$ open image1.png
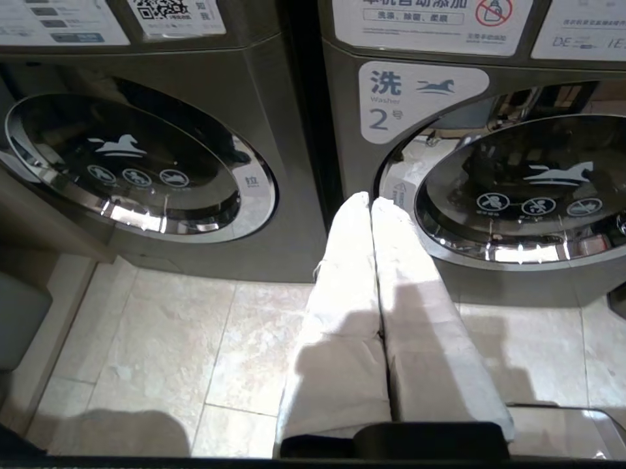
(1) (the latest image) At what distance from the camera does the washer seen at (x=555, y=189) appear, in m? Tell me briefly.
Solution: 0.661m or so.
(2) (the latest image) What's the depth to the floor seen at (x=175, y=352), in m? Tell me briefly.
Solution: It's 1.248m away.
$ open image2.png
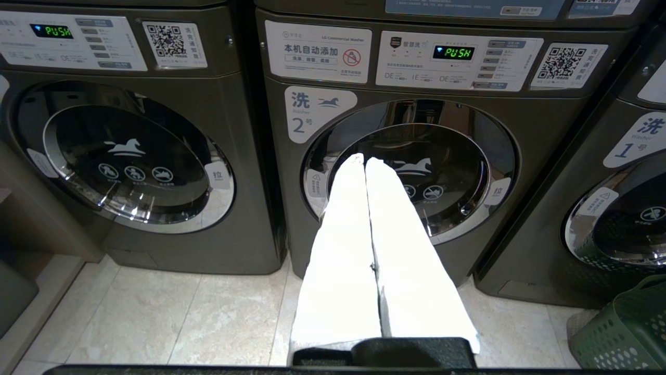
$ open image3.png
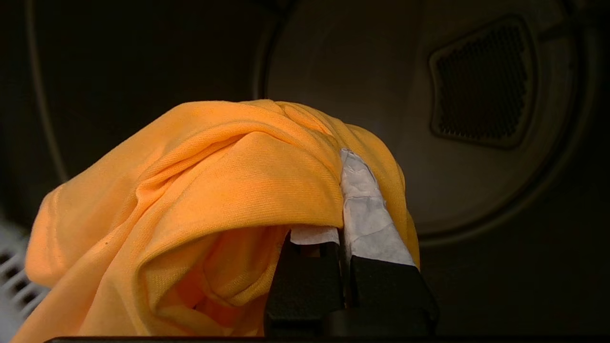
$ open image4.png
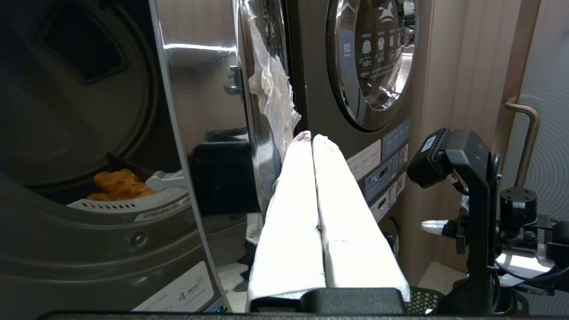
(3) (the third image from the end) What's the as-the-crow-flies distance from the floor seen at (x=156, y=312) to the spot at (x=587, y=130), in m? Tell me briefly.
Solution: I'd say 1.416m.
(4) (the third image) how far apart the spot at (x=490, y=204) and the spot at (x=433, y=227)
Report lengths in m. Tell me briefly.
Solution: Estimated: 0.125m.
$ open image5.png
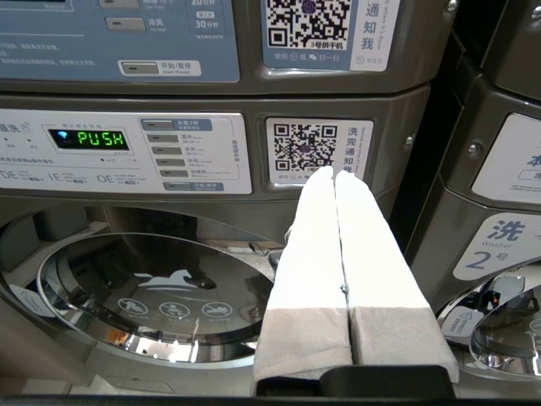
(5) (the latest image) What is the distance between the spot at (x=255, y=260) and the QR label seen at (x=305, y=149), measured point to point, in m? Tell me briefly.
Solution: Roughly 0.214m in a straight line.
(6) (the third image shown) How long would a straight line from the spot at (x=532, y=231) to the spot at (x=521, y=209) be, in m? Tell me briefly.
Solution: 0.042m or so.
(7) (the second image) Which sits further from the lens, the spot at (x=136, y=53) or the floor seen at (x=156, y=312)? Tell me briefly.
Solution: That would be the floor seen at (x=156, y=312).
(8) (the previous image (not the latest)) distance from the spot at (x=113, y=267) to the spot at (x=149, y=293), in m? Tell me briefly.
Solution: The distance is about 0.071m.
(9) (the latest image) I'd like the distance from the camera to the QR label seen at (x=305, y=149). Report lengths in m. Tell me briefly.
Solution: About 0.363m.
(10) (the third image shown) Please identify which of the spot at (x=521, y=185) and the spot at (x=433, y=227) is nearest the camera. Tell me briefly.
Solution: That's the spot at (x=521, y=185).
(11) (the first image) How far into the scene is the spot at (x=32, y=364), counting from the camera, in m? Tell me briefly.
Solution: About 1.244m from the camera.
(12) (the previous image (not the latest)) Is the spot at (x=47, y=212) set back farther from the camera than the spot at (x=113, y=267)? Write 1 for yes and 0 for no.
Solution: 0
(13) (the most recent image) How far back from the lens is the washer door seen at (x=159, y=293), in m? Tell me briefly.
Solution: It's 0.629m away.
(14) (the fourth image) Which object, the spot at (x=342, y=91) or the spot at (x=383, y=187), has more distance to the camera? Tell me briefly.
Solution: The spot at (x=383, y=187) is more distant.
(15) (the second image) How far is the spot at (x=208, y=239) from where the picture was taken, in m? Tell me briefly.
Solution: The depth is 1.135m.
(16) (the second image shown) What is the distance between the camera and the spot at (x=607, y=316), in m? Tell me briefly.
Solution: It's roughly 0.981m from the lens.
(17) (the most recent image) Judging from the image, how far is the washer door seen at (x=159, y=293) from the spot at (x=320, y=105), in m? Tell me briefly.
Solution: Roughly 0.448m.
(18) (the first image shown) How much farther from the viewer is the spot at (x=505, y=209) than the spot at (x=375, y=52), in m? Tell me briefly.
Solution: About 0.258m further away.
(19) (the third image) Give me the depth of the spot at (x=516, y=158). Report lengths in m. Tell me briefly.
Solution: Approximately 0.590m.
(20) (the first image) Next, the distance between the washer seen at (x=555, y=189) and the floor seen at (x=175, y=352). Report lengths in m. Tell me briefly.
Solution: The distance is about 1.058m.
